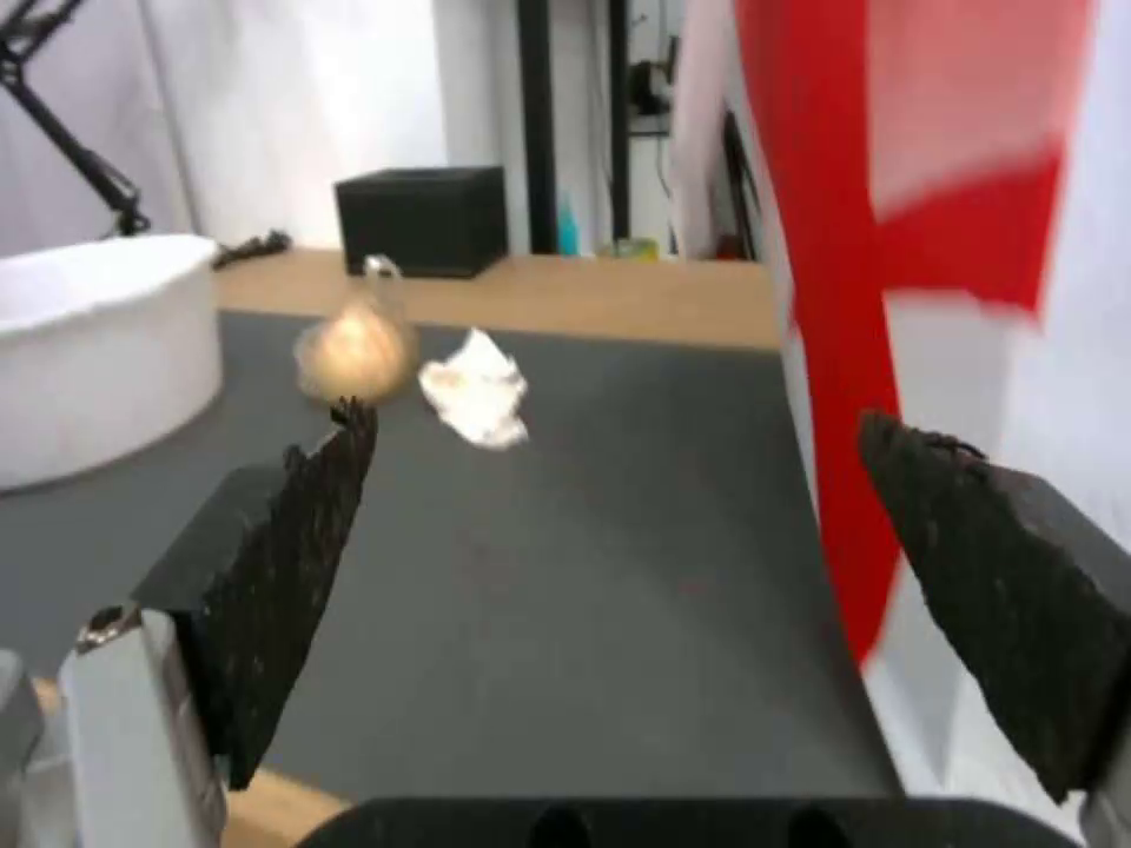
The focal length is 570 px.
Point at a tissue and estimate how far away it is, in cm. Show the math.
Location: (476, 390)
Opposite edges: (445, 423), (518, 369)
Span in the image = √((518 - 445)² + (423 - 369)²) = 91 px
True span ≈ 6.8 cm
Distance from the camera = focal length · true span / span in the image = 570 · 6.8 / 91 = 42.6 cm
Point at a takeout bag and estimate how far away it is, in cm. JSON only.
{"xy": [944, 237], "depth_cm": 14.7}
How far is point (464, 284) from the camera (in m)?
0.731
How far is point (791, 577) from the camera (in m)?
0.298
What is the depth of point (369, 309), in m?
0.476
